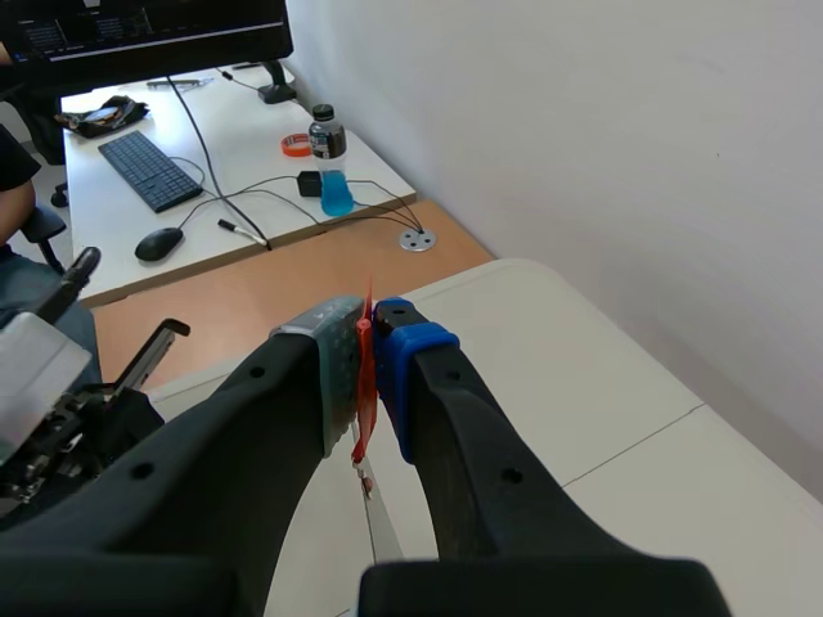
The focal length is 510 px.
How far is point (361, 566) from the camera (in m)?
0.376
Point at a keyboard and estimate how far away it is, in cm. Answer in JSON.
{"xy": [158, 180], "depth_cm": 114.5}
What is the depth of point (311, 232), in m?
1.034
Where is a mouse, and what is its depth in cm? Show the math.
Position in the image: (161, 241)
Edges: (139, 257), (179, 230)
Size in the image = √((179 - 139)² + (257 - 230)²) = 48 px
Real size ≈ 9.2 cm
Distance from the camera = focal length · real size / size in the image = 510 · 9.2 / 48 = 97.8 cm
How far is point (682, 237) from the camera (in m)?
0.587
